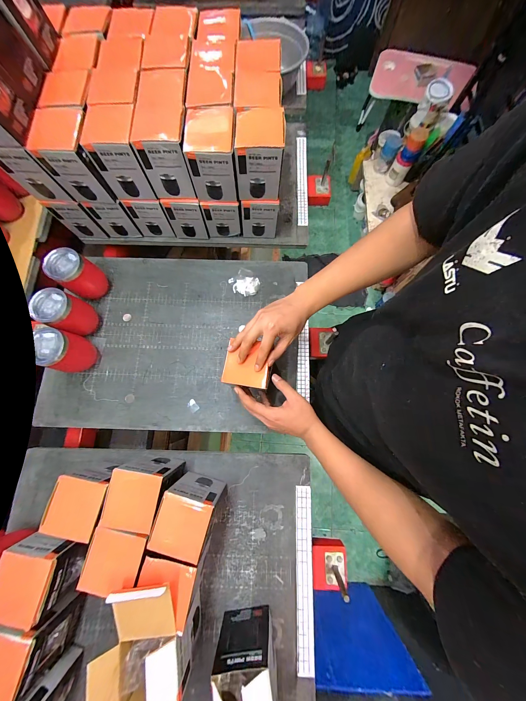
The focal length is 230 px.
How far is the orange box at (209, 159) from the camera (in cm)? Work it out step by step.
Opposite edges: (207, 107), (210, 201)
True span ≈ 19.2 cm
Span in pixels = sqrt((210 - 207)^2 + (201 - 107)^2) = 94 px
Depth = focal length * true span / span in pixels = 230 * 19.2 / 94 = 47.0 cm
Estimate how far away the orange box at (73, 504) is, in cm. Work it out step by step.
Opposite edges: (114, 465), (84, 544)
True span ≈ 16.4 cm
Span in pixels = sqrt((114 - 84)^2 + (544 - 465)^2) = 85 px
Depth = focal length * true span / span in pixels = 230 * 16.4 / 85 = 44.4 cm
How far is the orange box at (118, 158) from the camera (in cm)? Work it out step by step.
Opposite edges: (101, 105), (125, 199)
True span ≈ 19.8 cm
Span in pixels = sqrt((125 - 101)^2 + (199 - 105)^2) = 97 px
Depth = focal length * true span / span in pixels = 230 * 19.8 / 97 = 46.9 cm
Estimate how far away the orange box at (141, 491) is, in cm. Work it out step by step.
Opposite edges: (159, 456), (138, 535)
True span ≈ 15.7 cm
Span in pixels = sqrt((159 - 138)^2 + (535 - 456)^2) = 82 px
Depth = focal length * true span / span in pixels = 230 * 15.7 / 82 = 44.0 cm
